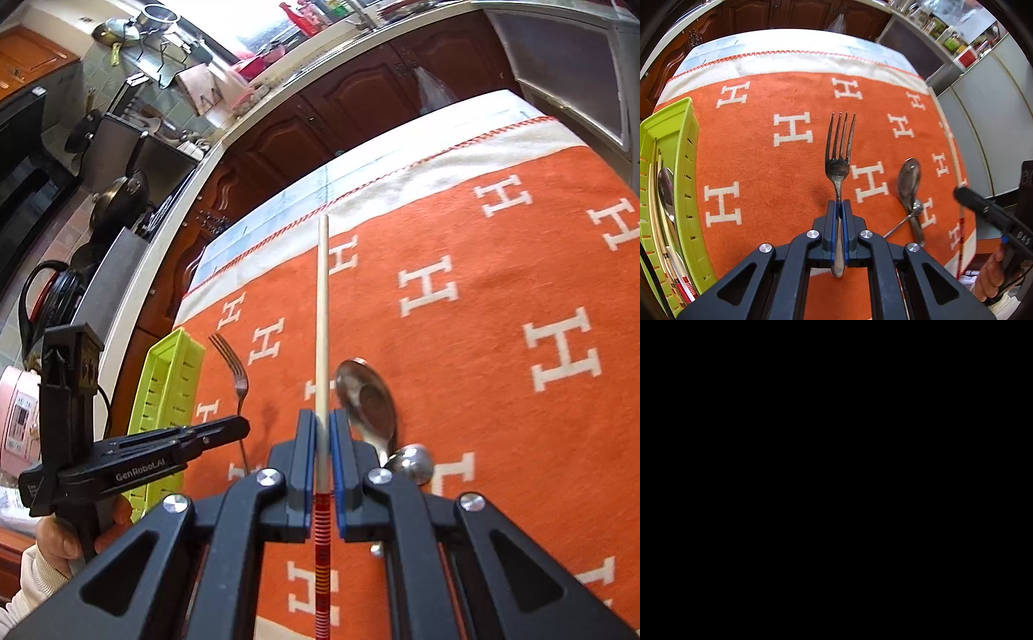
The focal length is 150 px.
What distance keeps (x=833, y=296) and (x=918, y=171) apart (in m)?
0.179

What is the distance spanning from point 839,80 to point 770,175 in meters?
0.184

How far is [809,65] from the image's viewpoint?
214 mm

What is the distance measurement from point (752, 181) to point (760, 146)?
40 millimetres

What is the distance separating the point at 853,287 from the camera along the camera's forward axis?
0.134 metres

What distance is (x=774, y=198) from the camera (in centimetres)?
14.2

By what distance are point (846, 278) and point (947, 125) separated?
0.199 meters

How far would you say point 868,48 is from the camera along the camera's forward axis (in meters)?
0.312

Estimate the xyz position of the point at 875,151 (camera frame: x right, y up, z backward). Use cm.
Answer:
(5.4, 2.1, -19.7)

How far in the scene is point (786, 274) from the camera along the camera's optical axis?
0.048m

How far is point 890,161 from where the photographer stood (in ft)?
0.656

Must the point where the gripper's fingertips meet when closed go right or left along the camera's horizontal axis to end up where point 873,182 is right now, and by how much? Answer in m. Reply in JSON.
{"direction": "right", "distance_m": 0.046}

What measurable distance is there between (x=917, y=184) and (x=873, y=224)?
7.4 cm

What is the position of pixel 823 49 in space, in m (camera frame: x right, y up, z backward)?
(-0.025, 0.245, -0.246)

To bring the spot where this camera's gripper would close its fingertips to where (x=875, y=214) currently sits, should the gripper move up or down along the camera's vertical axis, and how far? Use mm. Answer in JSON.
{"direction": "down", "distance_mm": 21}

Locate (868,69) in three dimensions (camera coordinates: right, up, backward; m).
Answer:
(0.068, 0.200, -0.260)

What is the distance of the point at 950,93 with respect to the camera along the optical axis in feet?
1.646

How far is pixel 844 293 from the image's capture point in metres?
0.128

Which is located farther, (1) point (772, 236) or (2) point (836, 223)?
(1) point (772, 236)

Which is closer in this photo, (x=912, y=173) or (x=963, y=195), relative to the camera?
(x=963, y=195)

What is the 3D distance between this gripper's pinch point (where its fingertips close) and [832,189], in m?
0.035

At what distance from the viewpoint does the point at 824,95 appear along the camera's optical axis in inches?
7.89

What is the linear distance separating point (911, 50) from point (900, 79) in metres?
0.634

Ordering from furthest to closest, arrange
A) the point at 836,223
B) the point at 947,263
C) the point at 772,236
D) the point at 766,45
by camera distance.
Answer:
the point at 766,45, the point at 947,263, the point at 772,236, the point at 836,223

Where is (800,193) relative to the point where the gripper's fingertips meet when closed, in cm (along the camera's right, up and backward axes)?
(-3.6, 0.8, -2.1)

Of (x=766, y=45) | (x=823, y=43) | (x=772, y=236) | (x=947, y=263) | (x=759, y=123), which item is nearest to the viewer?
(x=772, y=236)

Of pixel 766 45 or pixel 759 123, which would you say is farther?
pixel 766 45
